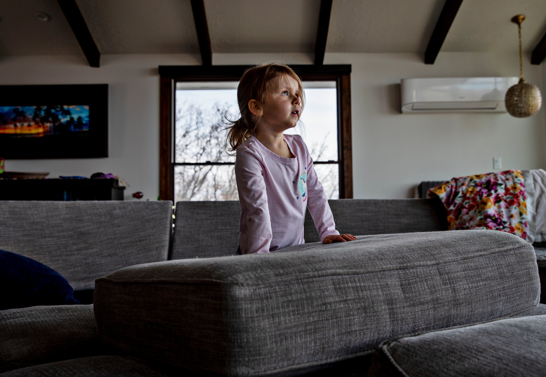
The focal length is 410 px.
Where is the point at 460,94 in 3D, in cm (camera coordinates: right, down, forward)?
(204, -102, 447)

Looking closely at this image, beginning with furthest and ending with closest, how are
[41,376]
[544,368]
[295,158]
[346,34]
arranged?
[346,34] → [295,158] → [41,376] → [544,368]

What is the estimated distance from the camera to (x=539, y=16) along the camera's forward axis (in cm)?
432

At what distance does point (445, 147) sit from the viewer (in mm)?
4621

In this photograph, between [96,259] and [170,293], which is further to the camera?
[96,259]

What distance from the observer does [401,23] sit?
438 cm

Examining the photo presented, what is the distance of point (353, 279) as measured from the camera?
0.50 metres

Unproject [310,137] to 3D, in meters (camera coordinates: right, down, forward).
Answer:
(0.43, -0.59, 4.72)

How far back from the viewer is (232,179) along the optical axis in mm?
4637

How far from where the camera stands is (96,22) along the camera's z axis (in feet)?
14.3

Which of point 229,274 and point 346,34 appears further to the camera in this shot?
point 346,34

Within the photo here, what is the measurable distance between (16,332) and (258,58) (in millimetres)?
4364

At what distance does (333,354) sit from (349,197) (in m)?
4.16

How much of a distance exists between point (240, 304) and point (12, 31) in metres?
5.19

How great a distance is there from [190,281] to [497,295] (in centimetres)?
44

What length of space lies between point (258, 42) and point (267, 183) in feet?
11.9

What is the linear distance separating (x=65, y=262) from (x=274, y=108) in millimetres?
969

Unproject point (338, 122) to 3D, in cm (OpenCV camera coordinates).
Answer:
(76, -76, 473)

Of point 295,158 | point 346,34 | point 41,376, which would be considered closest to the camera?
point 41,376

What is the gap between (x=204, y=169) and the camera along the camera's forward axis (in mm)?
4676

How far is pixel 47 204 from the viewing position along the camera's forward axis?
1608 millimetres

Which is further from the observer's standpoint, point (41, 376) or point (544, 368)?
point (41, 376)

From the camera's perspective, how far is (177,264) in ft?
1.82
